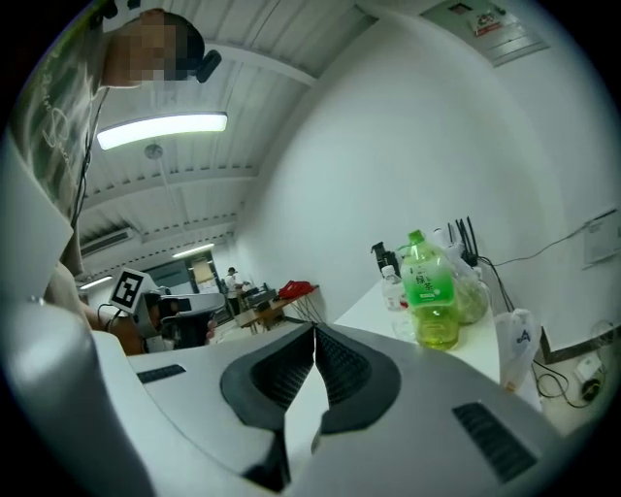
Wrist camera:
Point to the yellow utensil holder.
This image doesn't seem to have a yellow utensil holder in it.
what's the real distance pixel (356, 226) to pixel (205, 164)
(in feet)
7 ft
